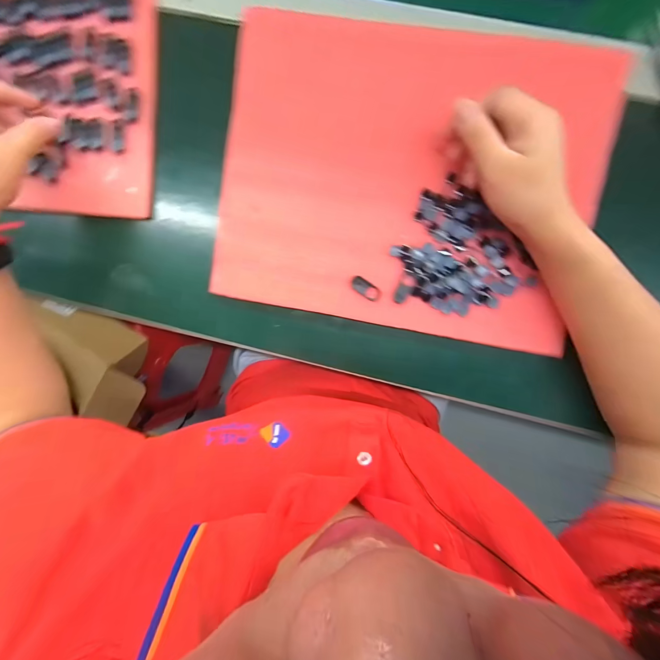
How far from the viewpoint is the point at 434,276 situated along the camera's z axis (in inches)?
11.35

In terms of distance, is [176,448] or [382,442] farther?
[382,442]

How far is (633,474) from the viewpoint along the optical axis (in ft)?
0.99

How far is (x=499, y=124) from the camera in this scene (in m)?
0.23

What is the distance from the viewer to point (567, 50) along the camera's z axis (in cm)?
26.7

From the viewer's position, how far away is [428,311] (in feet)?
0.97

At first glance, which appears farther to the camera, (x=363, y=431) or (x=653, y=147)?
(x=653, y=147)

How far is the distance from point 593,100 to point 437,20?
16.1cm

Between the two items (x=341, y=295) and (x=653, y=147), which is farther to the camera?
(x=653, y=147)

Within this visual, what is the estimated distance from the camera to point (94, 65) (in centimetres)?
29.9

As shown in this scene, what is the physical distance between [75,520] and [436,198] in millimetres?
361

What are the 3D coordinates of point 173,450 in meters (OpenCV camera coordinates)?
(-0.126, 0.097, 0.248)

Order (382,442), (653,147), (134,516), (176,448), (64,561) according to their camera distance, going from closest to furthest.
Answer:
(64,561)
(134,516)
(176,448)
(382,442)
(653,147)

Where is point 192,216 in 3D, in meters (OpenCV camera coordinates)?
(-0.140, -0.116, 0.315)

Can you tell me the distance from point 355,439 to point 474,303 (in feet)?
0.55

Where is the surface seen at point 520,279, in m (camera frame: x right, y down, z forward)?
(0.176, -0.047, 0.285)

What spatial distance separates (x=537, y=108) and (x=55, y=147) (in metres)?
0.43

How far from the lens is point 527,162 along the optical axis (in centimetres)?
21.9

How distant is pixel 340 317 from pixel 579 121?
0.28 m

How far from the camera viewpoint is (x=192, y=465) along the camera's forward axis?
23.6 cm

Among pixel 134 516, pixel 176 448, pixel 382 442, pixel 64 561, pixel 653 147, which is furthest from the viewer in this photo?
pixel 653 147

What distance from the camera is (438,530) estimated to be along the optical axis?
7.32 inches

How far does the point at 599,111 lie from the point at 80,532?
502 millimetres
